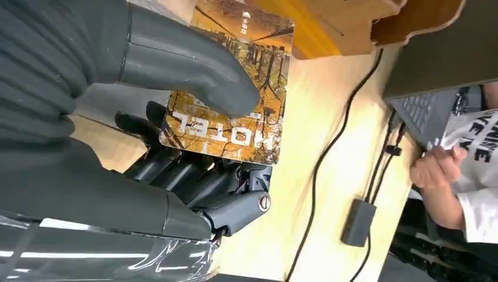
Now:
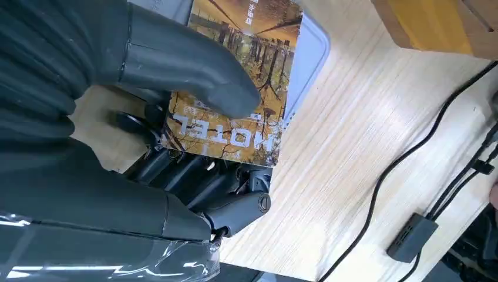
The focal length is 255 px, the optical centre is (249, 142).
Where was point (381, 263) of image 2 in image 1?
[339, 252]
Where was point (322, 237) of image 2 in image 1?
[278, 233]
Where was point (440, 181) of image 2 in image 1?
[366, 168]
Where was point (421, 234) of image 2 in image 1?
[365, 216]
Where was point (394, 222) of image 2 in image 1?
[339, 210]
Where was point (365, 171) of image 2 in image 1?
[301, 166]
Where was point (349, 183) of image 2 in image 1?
[290, 178]
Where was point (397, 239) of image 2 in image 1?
[347, 225]
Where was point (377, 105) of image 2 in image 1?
[295, 108]
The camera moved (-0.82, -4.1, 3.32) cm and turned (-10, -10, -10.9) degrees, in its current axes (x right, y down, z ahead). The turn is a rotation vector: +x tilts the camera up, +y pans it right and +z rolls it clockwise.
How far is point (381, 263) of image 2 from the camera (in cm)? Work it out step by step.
Match in image 1: (339, 252)
Lens distortion: small
Corrected for the turn = (339, 252) rotated by (10, 10, 10.9) degrees = (366, 227)
Parallax in y = 227 − 263 = -36 px
Pixels from centre = 227 − 142 = 85 px
Depth = (focal length × move down − pixels from centre × move ahead) / parallax = (255 × (-4.1) − 85 × 3.32) / (-36) = (-1045.5 − 282.2) / (-36) = -1327.7 / (-36) = 36.9 cm
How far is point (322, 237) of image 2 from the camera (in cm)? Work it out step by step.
Match in image 1: (278, 233)
Lens distortion: small
Corrected for the turn = (278, 233) rotated by (10, 10, 10.9) degrees = (308, 195)
Parallax in y = 195 − 237 = -42 px
Pixels from centre = 195 − 142 = 53 px
Depth = (focal length × move down − pixels from centre × move ahead) / parallax = (255 × (-4.1) − 53 × 3.32) / (-42) = (-1045.5 − 175.96) / (-42) = -1221.46 / (-42) = 29.1 cm
